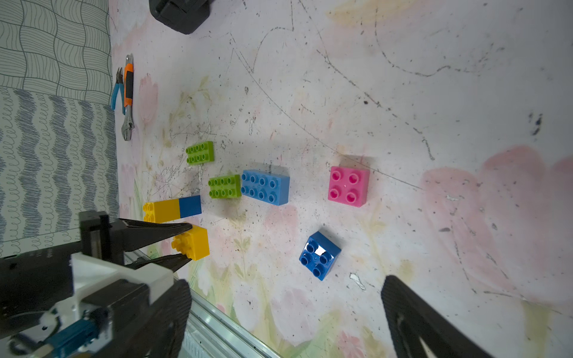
Compared to 70 millimetres, is the pink square brick wider? -> Nope.
